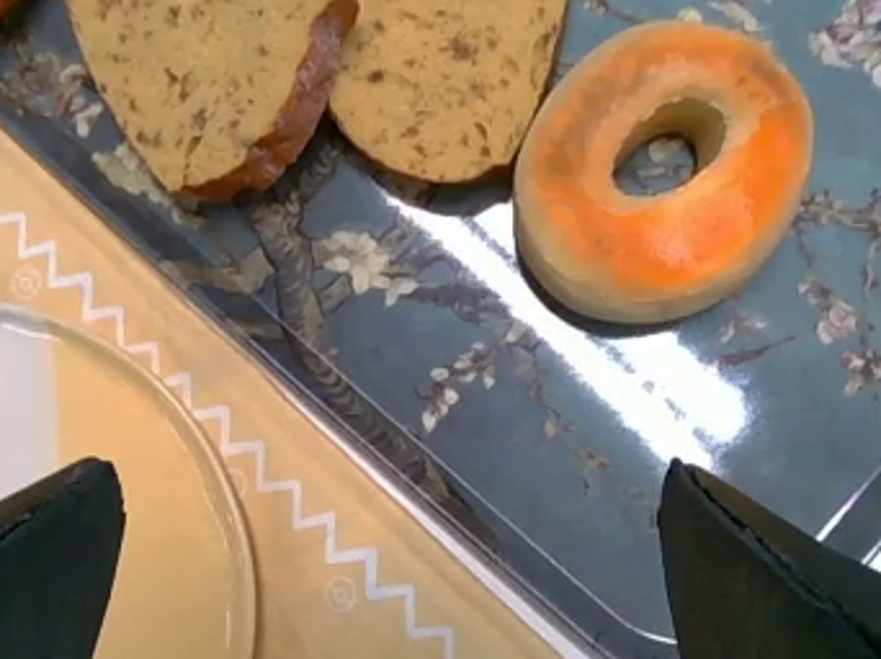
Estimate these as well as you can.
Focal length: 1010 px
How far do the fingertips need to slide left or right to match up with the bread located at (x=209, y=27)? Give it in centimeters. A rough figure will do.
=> Left 6 cm.
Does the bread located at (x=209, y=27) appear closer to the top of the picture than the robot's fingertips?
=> Yes.
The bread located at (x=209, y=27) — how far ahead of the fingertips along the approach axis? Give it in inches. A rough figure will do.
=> 8 in.
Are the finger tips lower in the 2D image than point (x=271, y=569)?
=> No.
